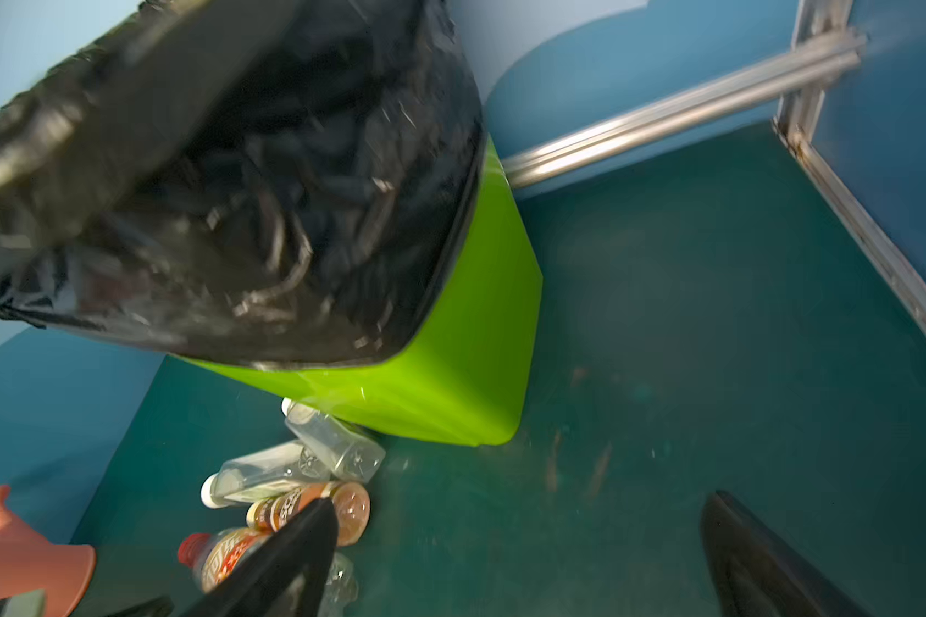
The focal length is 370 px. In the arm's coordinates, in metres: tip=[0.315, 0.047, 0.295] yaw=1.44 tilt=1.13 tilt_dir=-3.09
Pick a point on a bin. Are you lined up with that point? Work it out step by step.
Bin: at (463, 353)
Going straight down, the gripper lands at: (625, 563)
Gap right in the image ~ -0.083 m
Gap up in the image ~ 0.126 m
Image right, in the arm's axes = (cos(yaw), sin(yaw)) = (cos(1.44), sin(1.44)) = (0.130, 0.991)
Image up, in the arm's axes = (-sin(yaw), cos(yaw)) = (-0.991, 0.130)
Move = gap right * image right + gap up * image up = -0.083 * (0.130, 0.991) + 0.126 * (-0.991, 0.130) = (-0.136, -0.066) m
New position = tip + move = (0.315, 0.047) + (-0.136, -0.066) = (0.179, -0.019) m
Length of the move = sqrt((-0.136)**2 + (-0.066)**2) = 0.151 m
Lined up (within 0.02 m)? 0.151 >= 0.02, so no
